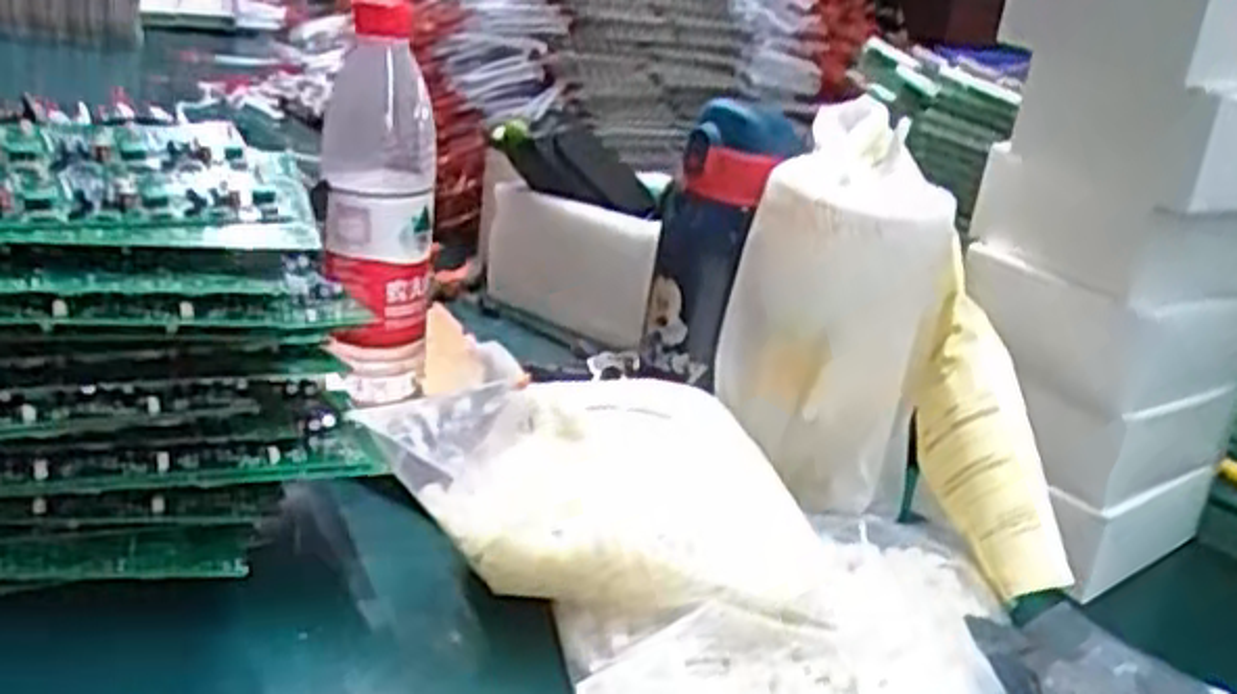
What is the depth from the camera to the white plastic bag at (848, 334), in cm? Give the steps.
Edges: (883, 103), (792, 495)
True size parallel to the image plane ~ 22.4 cm
Apparent size = sqrt((883 - 792)**2 + (495 - 103)**2) = 402 px
Focal length ~ 1210 px
Distance from the camera = focal length * true size / apparent size = 1210 * 22.4 / 402 = 67.4 cm
